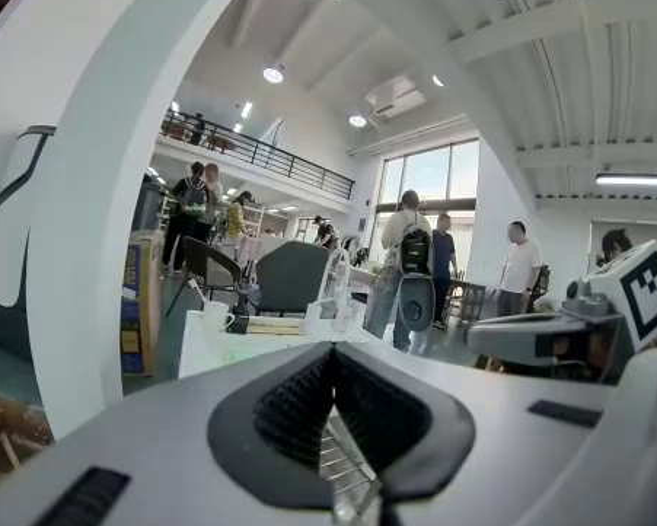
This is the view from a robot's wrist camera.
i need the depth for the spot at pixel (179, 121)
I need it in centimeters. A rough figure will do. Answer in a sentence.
In this image, the depth of the spot at pixel (179, 121) is roughly 433 cm.
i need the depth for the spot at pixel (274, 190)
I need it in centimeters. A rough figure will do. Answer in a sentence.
In this image, the depth of the spot at pixel (274, 190) is roughly 601 cm.
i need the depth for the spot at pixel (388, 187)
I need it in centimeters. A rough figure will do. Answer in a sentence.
In this image, the depth of the spot at pixel (388, 187) is roughly 660 cm.
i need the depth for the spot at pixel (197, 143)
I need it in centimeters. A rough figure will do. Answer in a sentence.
In this image, the depth of the spot at pixel (197, 143) is roughly 474 cm.
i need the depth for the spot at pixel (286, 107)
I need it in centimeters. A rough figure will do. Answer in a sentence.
In this image, the depth of the spot at pixel (286, 107) is roughly 542 cm.
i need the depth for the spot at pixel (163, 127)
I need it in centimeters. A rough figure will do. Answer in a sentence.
In this image, the depth of the spot at pixel (163, 127) is roughly 419 cm.
